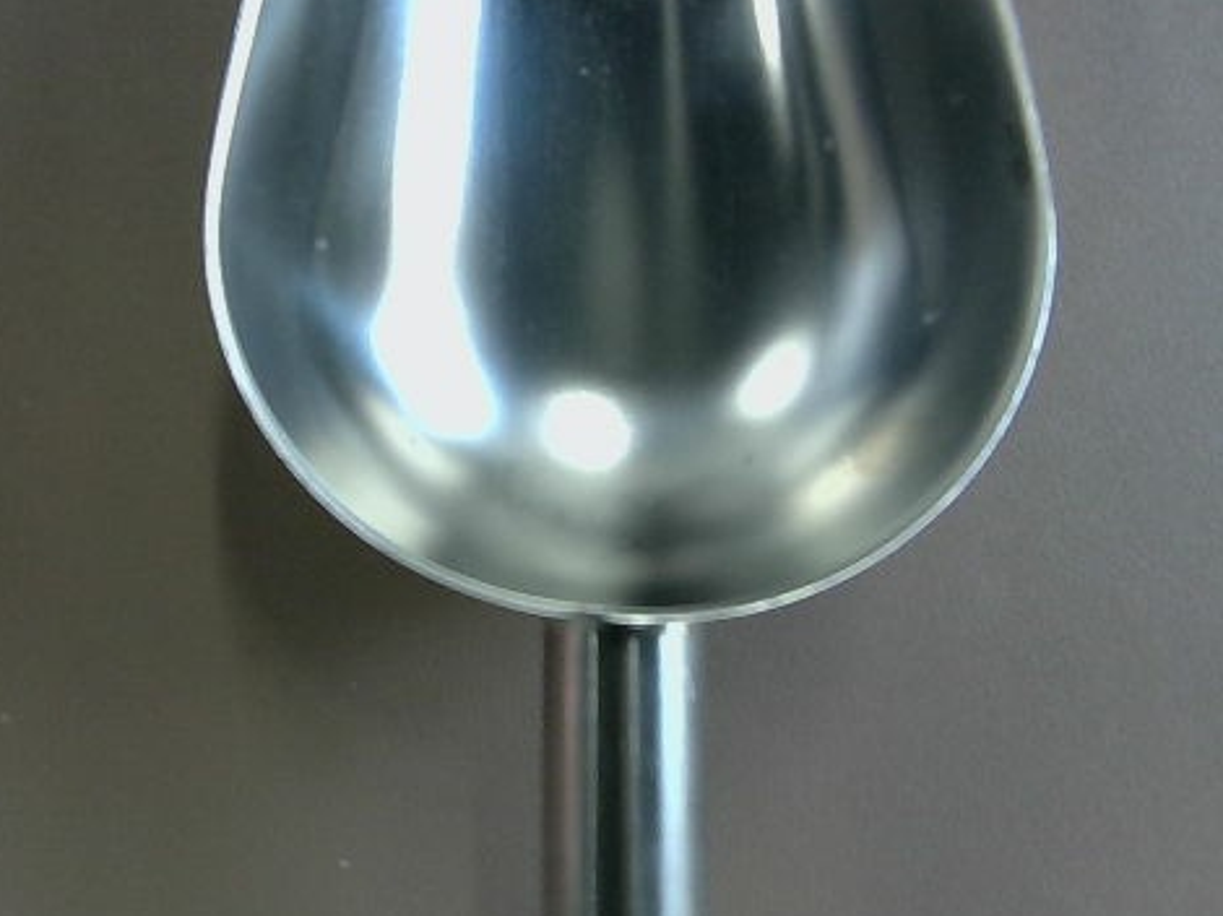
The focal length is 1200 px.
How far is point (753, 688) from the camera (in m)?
0.179
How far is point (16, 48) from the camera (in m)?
0.181
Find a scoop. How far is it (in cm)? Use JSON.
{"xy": [628, 222], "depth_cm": 15.5}
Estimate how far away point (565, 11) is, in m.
0.158
